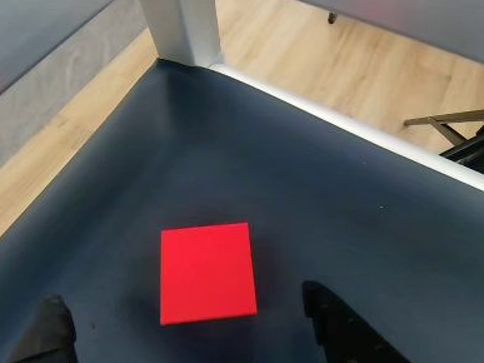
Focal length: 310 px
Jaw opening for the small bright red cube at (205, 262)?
I'd put it at 3 centimeters.
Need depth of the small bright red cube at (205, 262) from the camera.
Roughly 10 centimeters from the viewpoint.
